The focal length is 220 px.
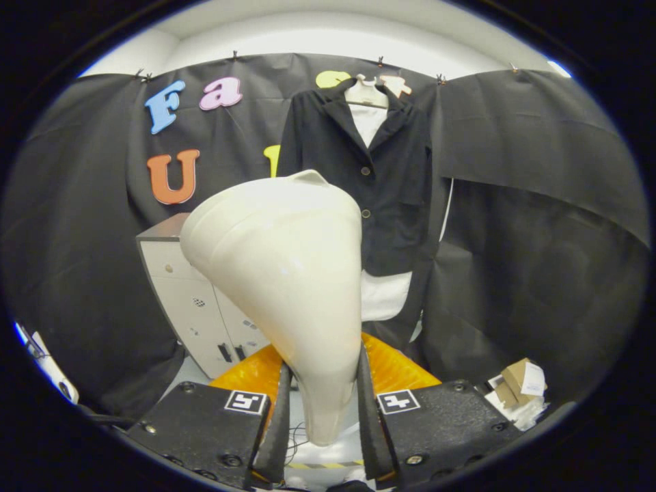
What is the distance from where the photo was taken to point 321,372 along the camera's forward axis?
9.3 centimetres

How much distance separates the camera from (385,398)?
6.3 centimetres

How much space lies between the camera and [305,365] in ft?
0.308

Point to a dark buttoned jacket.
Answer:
(383,184)

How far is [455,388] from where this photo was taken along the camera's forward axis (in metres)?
0.060

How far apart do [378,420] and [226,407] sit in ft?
0.178

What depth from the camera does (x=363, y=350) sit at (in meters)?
0.113

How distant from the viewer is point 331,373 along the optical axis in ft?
0.305

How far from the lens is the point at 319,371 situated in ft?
0.304

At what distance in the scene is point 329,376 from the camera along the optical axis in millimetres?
93

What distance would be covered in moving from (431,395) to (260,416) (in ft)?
0.208

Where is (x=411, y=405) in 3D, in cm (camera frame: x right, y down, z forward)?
(3.0, 6.5, 5.6)

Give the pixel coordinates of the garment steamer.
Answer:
[284, 273]

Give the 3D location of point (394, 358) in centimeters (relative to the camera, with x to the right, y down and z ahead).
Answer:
(3.5, 6.8, 10.1)

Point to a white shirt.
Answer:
(369, 119)

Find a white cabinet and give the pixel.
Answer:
(192, 301)
